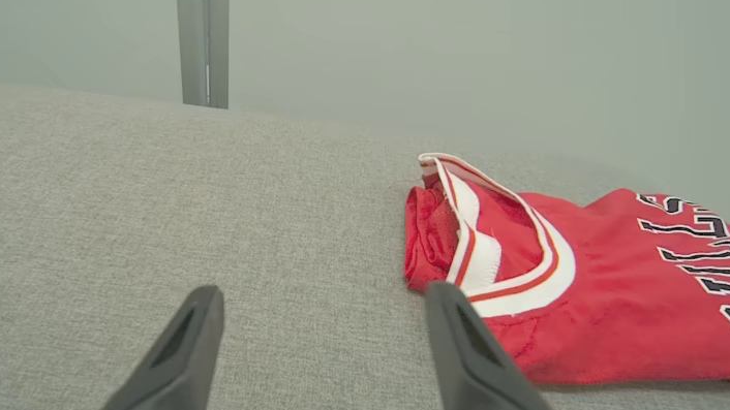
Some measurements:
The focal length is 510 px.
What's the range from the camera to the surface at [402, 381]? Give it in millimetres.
Approximately 227 mm.
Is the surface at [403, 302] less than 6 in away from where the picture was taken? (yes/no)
no
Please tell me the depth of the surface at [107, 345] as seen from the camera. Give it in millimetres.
About 211 mm.
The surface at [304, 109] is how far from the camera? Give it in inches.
32.7 in or so.
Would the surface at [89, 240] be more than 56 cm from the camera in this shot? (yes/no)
no
